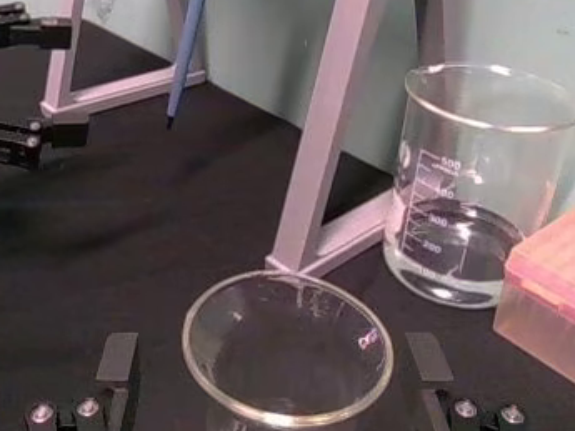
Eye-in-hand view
Prompt: The spot at (339,170) closer than 70 cm to the lens?
Response: yes

Prompt: The spot at (175,222) closer than 80 cm to the lens?
Response: yes

Prompt: The spot at (260,30) closer than 20 cm to the lens?
Response: no

